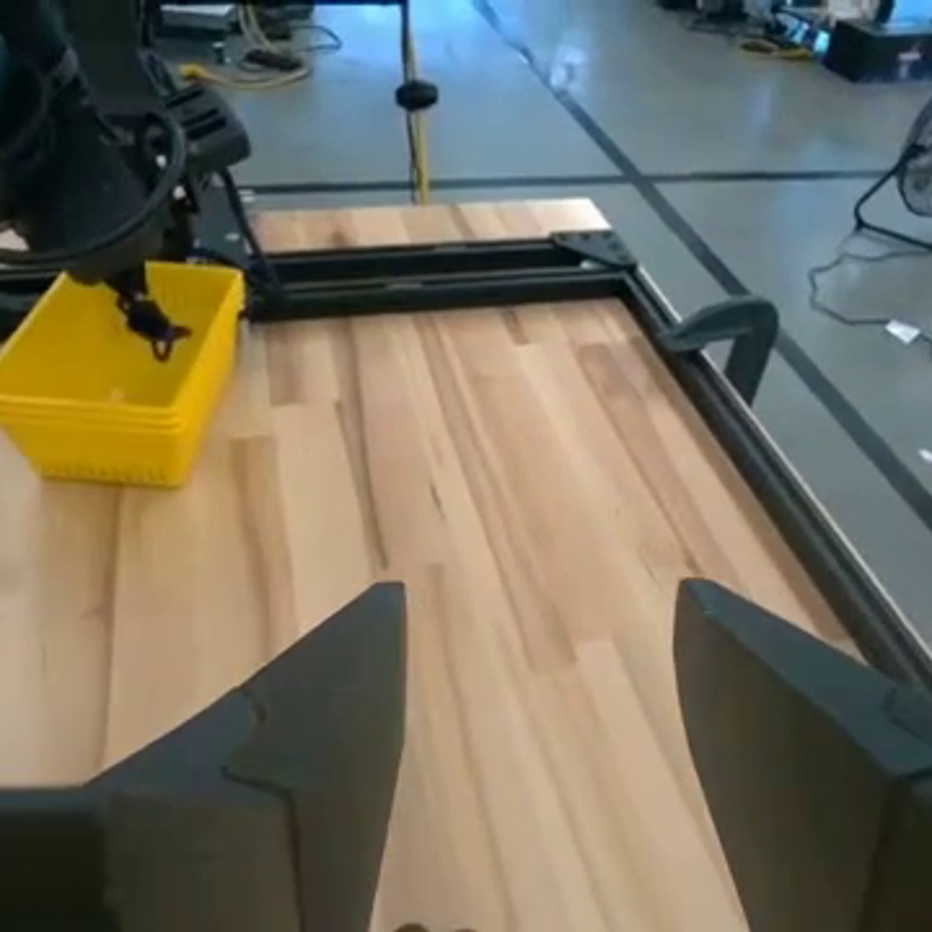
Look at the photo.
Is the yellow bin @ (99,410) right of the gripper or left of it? left
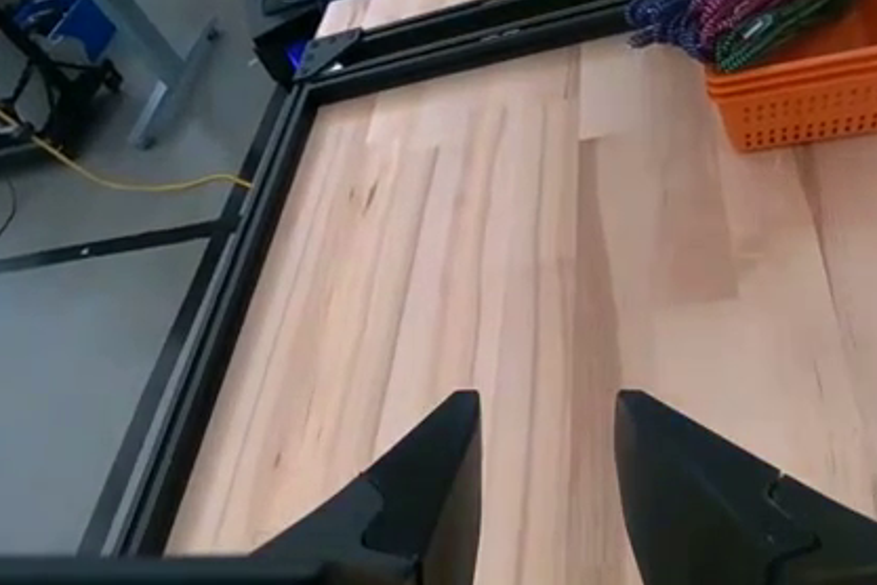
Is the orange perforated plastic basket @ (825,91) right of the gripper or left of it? right
